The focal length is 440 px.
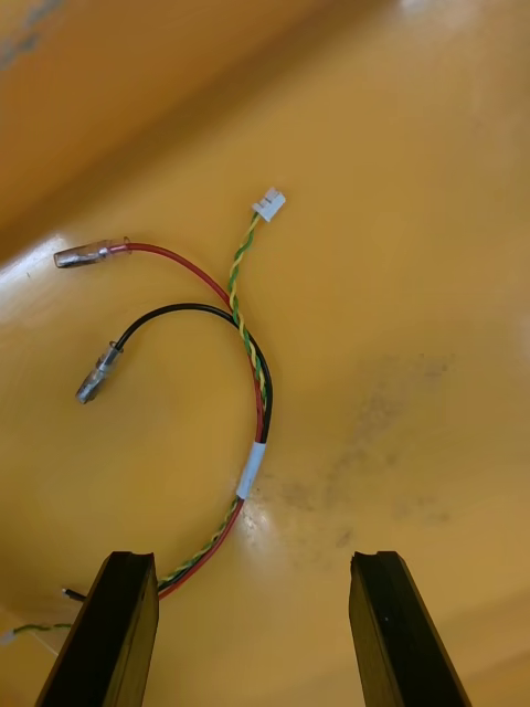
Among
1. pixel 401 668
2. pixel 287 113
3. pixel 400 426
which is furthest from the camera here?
pixel 400 426

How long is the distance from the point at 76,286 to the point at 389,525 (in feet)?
0.466

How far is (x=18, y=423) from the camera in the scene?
0.477 ft

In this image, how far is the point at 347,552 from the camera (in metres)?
0.173

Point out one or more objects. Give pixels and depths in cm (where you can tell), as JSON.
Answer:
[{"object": "white plug", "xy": [268, 202], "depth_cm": 12.3}, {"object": "white band", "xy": [252, 470]}]

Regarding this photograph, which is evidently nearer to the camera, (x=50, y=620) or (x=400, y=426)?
(x=400, y=426)

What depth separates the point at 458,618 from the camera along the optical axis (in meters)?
0.189

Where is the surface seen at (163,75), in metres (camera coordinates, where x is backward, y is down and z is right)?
(-0.096, -0.062, -0.020)

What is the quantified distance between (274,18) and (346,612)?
0.210 m

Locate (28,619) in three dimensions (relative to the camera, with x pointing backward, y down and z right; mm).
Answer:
(-179, 111, -94)

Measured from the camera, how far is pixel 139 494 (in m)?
0.158

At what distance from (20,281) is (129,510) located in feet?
0.292

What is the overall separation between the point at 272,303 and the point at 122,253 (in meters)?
0.047

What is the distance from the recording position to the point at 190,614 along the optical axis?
182 millimetres

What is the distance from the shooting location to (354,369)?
0.144m

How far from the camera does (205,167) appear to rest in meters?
0.121

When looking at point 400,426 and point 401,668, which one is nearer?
point 401,668

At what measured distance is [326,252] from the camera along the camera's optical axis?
0.130 metres
